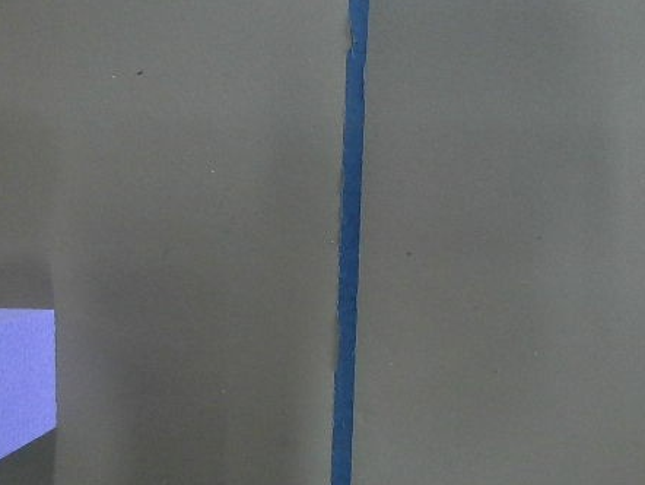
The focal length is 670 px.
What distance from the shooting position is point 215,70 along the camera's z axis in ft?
1.133

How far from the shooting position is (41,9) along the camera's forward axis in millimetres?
353

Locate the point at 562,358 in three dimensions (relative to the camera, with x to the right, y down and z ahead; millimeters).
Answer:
(120, 58, 331)

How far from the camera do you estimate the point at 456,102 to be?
0.334 m

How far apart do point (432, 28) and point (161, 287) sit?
7.46 inches

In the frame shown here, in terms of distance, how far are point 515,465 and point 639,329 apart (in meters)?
0.092

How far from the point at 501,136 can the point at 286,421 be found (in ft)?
0.591

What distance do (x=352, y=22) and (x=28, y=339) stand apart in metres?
0.220

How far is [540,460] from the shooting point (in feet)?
1.092

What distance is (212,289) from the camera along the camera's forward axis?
0.348m

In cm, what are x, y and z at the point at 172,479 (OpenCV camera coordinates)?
(-7.6, 12.2, 35.1)

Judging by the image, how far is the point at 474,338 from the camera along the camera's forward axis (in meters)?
0.335

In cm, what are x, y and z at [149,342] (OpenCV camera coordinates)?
(-8.8, 5.1, 35.1)

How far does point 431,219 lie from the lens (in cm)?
33.6

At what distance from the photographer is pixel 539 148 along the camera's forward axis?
330mm

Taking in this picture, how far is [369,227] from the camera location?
0.339m

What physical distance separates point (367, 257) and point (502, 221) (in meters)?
0.071

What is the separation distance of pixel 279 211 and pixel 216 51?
0.087 metres
